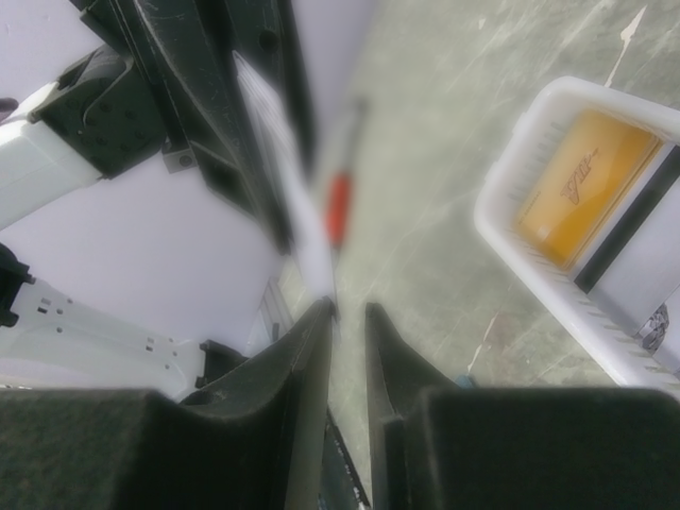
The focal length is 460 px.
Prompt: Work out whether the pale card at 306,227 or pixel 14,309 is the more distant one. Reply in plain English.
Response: Looks like pixel 14,309.

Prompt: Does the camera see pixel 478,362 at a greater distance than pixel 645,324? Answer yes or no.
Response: Yes

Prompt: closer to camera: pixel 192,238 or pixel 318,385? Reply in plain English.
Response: Pixel 318,385 is closest.

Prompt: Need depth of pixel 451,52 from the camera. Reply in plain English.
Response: It's about 18.3 inches away.

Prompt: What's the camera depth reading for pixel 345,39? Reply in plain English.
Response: About 29.1 inches.

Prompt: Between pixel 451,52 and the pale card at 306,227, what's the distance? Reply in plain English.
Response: ~14.7 inches

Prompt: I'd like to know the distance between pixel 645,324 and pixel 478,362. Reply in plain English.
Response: 5.4 inches

